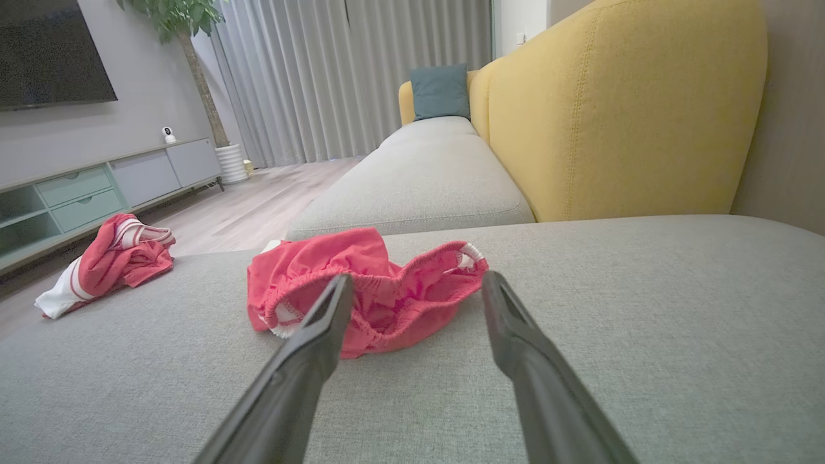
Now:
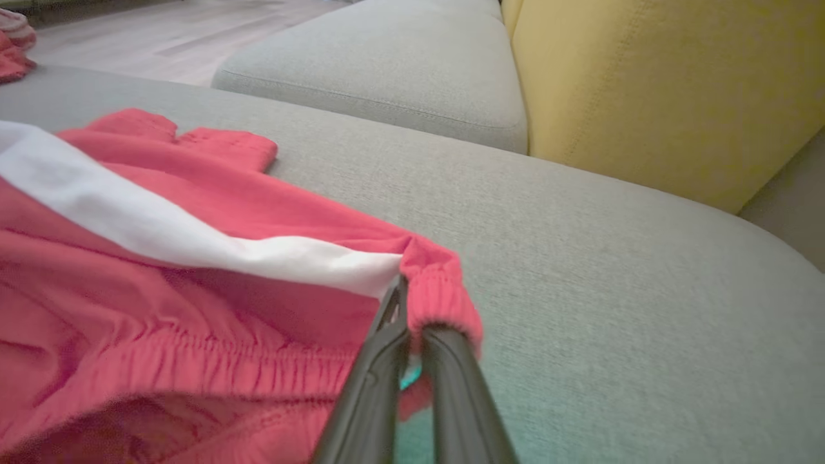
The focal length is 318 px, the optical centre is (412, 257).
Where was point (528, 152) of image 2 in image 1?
[536, 220]
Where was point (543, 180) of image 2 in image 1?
[553, 234]
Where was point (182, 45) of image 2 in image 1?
[232, 223]
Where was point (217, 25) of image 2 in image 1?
[255, 202]
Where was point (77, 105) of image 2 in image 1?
[225, 274]
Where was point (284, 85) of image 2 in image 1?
[340, 228]
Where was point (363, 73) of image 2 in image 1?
[394, 204]
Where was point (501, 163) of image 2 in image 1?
[519, 232]
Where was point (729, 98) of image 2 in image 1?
[669, 137]
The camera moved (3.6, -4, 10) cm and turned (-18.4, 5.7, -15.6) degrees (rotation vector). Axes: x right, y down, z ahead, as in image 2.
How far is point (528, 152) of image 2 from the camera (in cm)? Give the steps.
Same point in image 1: (536, 220)
Lens distortion: small
Without the rotation = (536, 220) rotated by (18.4, -5.7, 15.6) degrees = (528, 147)
Shift in y = 147 − 152 = -5 px, too small to triangulate
Depth ≈ 54.8 cm
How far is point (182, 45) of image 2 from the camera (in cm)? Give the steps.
Same point in image 1: (232, 223)
Lens distortion: too large to triangulate
Depth ≈ 155.6 cm
